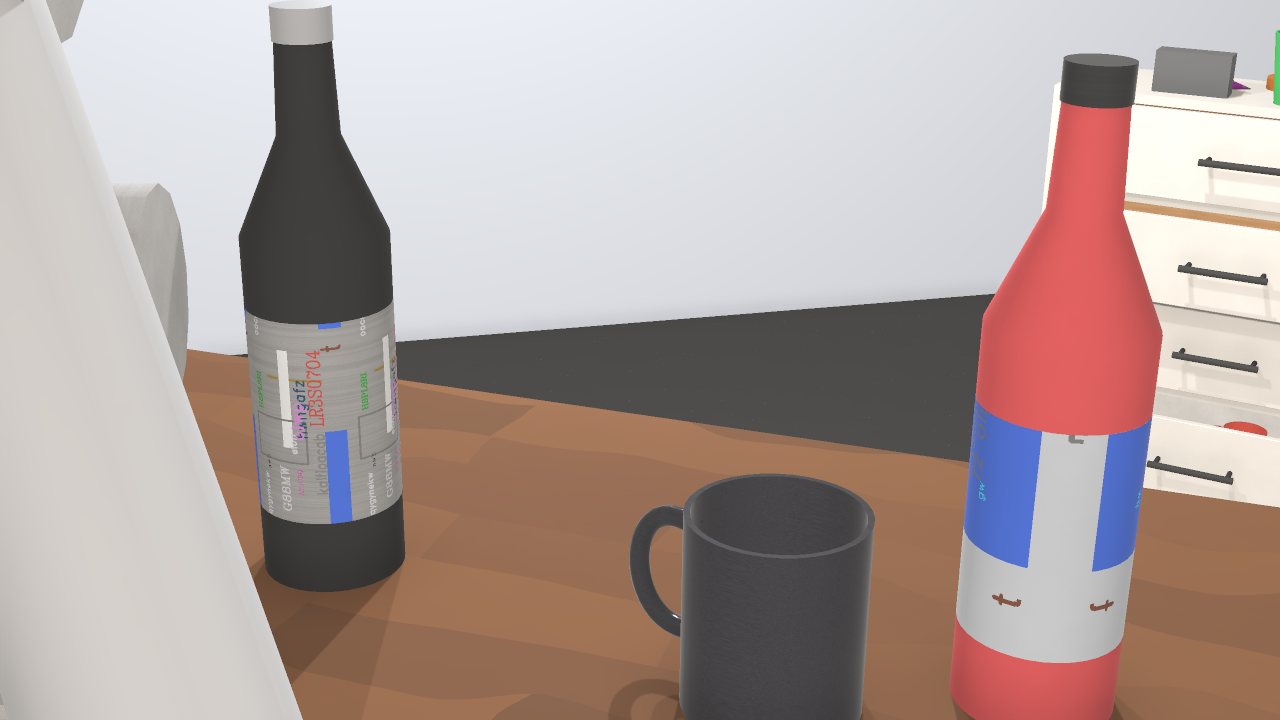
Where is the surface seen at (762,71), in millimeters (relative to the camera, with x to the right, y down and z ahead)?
(288, -677, 3765)

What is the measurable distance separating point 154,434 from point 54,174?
0.278 ft

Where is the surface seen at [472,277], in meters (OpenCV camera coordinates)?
(-0.392, -0.193, 3.753)

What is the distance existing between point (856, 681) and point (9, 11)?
45.0 centimetres

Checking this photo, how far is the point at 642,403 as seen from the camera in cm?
341.7

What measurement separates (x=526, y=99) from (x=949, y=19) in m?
1.044

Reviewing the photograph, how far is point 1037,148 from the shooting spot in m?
4.026

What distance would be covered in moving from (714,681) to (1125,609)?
0.190 metres

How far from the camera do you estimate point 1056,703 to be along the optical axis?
0.720 m

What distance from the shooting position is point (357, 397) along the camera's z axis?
817 millimetres

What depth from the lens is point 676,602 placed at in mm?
841

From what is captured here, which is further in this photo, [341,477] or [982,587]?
[341,477]

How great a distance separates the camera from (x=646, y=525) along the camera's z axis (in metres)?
0.760

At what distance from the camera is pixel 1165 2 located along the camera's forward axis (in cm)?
397.9

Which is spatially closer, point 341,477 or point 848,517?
point 848,517

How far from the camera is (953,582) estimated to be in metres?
0.865

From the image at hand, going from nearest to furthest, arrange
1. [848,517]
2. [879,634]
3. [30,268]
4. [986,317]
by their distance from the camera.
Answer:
[30,268], [986,317], [848,517], [879,634]

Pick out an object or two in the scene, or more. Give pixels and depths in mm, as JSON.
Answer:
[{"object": "bottle", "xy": [1060, 432], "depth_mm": 675}]
